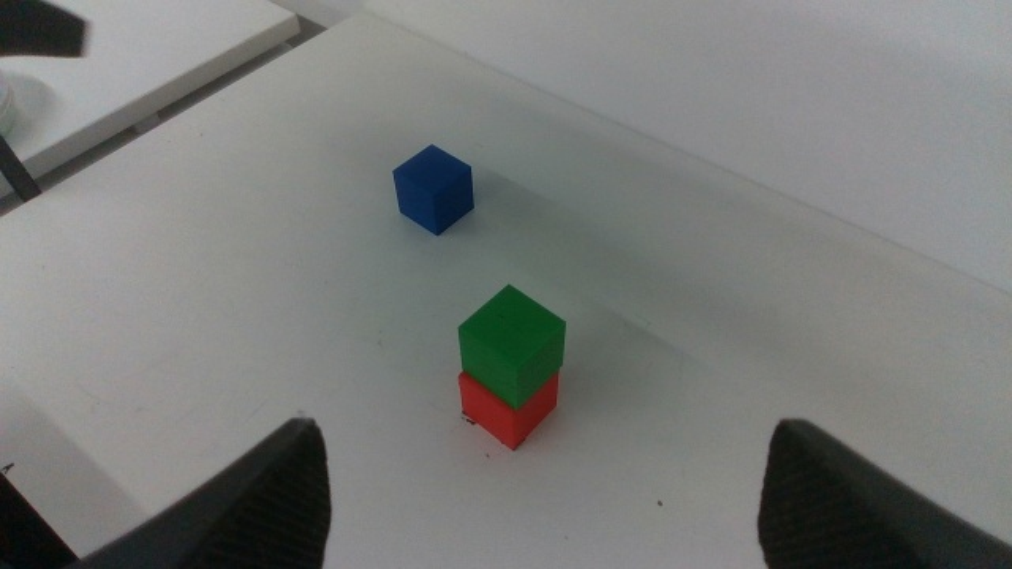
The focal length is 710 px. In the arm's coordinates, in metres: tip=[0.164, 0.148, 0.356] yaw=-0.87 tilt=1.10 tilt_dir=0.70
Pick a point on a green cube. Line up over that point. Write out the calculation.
Green cube: pixel (511, 334)
Going straight down, the gripper lands: below the picture
Offset right in the picture ~ -0.004 m
Offset up in the picture ~ 0.225 m
Picture right, in the arm's axes = (cos(yaw), sin(yaw)) = (cos(-0.87), sin(-0.87)) = (0.645, -0.764)
Picture up, in the arm's axes = (-sin(yaw), cos(yaw)) = (0.764, 0.645)
Move = offset right * picture right + offset up * picture up = -0.004 * (0.645, -0.764) + 0.225 * (0.764, 0.645) = (0.169, 0.148) m
Target = tip + move = (0.164, 0.148) + (0.169, 0.148) = (0.333, 0.296) m
Length of the move = sqrt(0.169**2 + 0.148**2) = 0.225 m
Lined up already (within 0.02 m)? 0.225 >= 0.02, so no
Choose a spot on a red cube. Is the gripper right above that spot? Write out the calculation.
Red cube: pixel (508, 421)
Going straight down, the gripper lands: below the picture
Offset right in the picture ~ -0.004 m
Offset up in the picture ~ 0.206 m
Picture right, in the arm's axes = (cos(yaw), sin(yaw)) = (cos(-0.87), sin(-0.87)) = (0.645, -0.764)
Picture up, in the arm's axes = (-sin(yaw), cos(yaw)) = (0.764, 0.645)
Move = offset right * picture right + offset up * picture up = -0.004 * (0.645, -0.764) + 0.206 * (0.764, 0.645) = (0.155, 0.136) m
Target = tip + move = (0.164, 0.148) + (0.155, 0.136) = (0.319, 0.284) m
Length of the move = sqrt(0.155**2 + 0.136**2) = 0.206 m
Lined up (within 0.02 m)? 0.206 >= 0.02, so no
